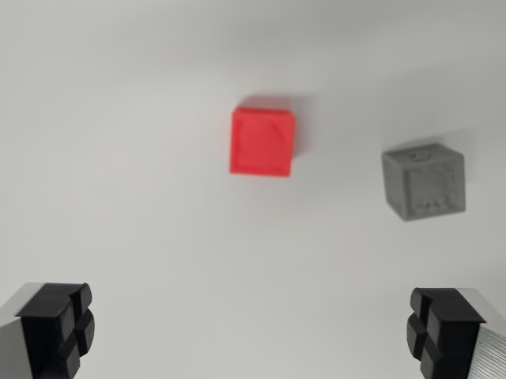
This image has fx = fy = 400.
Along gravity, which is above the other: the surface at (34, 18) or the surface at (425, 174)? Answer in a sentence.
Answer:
The one that's higher is the surface at (425, 174).
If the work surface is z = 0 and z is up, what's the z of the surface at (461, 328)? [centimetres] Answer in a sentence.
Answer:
The surface at (461, 328) is 31.8cm above the work surface.
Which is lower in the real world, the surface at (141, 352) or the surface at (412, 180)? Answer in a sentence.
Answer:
The one that's lower is the surface at (141, 352).
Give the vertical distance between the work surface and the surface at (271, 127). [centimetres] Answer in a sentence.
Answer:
The surface at (271, 127) is 5.2cm above the work surface.
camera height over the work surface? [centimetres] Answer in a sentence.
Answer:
The camera is 39.6cm above the work surface.
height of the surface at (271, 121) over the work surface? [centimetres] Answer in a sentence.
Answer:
The surface at (271, 121) is 5.2cm above the work surface.
